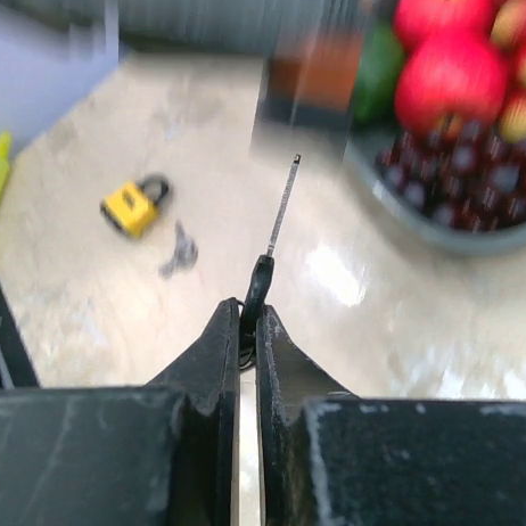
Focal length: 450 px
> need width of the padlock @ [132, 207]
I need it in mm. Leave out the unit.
46
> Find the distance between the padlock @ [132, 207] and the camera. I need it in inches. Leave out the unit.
17.0
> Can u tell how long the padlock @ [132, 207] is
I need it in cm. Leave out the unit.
7.2
